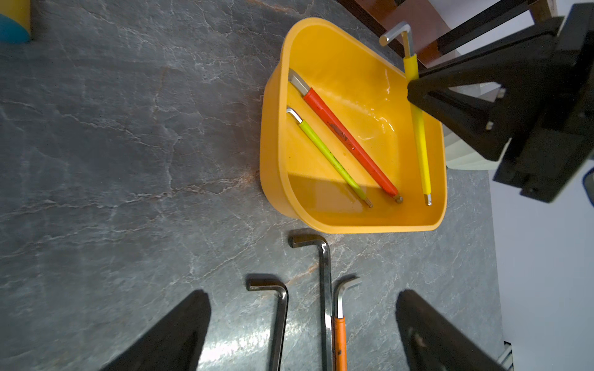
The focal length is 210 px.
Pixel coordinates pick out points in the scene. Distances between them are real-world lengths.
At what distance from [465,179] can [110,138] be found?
1.995ft

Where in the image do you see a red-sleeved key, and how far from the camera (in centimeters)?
[347, 138], 24.7 centimeters

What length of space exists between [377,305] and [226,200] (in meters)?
0.23

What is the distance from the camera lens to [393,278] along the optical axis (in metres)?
0.29

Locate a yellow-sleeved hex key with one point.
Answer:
(418, 135)

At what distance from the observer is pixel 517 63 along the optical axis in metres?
0.11

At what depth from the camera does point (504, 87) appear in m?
0.12

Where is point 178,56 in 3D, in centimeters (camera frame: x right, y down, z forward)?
(-9.7, -9.6, 16.7)

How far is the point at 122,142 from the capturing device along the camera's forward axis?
0.14 meters

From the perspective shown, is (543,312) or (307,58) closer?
(307,58)

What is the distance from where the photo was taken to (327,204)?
0.24 meters

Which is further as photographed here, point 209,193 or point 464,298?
point 464,298

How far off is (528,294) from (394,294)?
0.48m

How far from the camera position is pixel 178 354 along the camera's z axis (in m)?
0.08

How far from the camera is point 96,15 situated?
14.2cm

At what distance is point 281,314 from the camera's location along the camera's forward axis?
19.0 centimetres

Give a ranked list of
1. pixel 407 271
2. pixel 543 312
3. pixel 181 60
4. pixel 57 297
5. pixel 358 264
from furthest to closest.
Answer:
pixel 543 312 → pixel 407 271 → pixel 358 264 → pixel 181 60 → pixel 57 297

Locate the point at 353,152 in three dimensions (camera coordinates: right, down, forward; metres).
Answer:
(0.068, -0.035, 0.260)

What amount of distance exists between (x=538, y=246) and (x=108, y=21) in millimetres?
827
